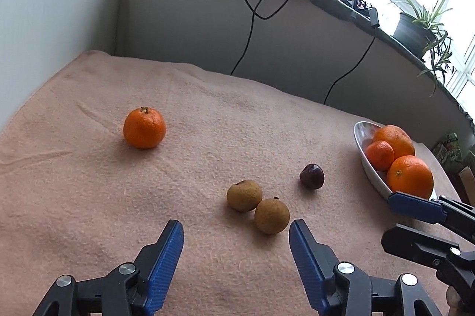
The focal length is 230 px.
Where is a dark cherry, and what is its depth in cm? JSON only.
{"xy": [312, 176], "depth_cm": 20.5}
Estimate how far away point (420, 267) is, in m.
0.177
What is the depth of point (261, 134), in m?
0.244
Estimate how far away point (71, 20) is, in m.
0.191
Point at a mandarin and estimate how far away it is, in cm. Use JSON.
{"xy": [144, 128], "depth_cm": 16.8}
